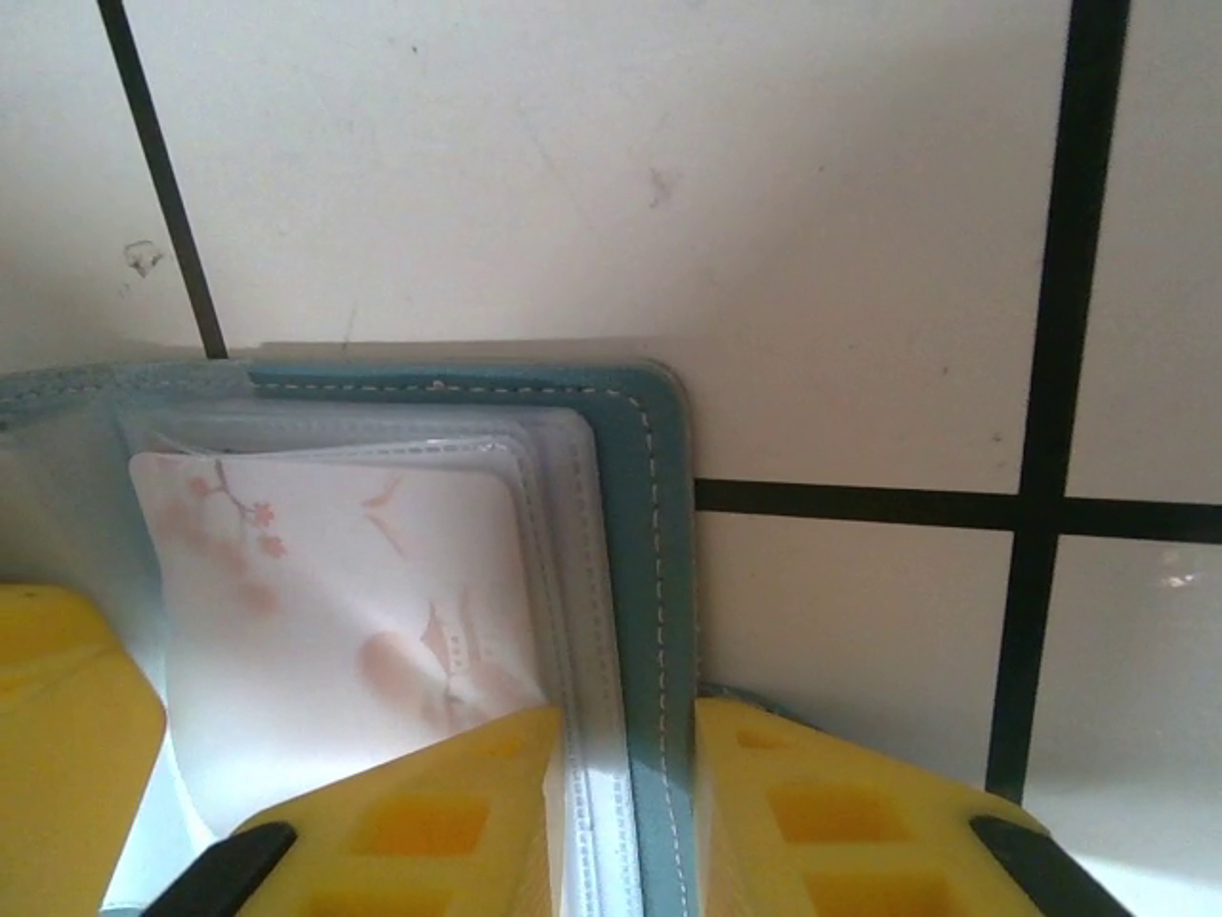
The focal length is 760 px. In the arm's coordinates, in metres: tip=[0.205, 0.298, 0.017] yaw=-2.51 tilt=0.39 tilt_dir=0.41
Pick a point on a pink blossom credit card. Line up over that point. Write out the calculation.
Pink blossom credit card: at (350, 602)
Spot straight below the gripper: (627, 745)
Offset right in the image ~ -0.033 m
Offset up in the image ~ 0.017 m
Image right, in the arm's axes = (cos(yaw), sin(yaw)) = (cos(-2.51), sin(-2.51)) = (-0.807, -0.590)
Image up, in the arm's axes = (-sin(yaw), cos(yaw)) = (0.590, -0.807)
Move = offset right * image right + offset up * image up = -0.033 * (-0.807, -0.590) + 0.017 * (0.590, -0.807) = (0.037, 0.006) m
Target = tip + move = (0.205, 0.298) + (0.037, 0.006) = (0.242, 0.304) m
Distance to move = sqrt(0.037**2 + 0.006**2) = 0.037 m
Lined up already (within 0.02 m)? 0.037 >= 0.02, so no
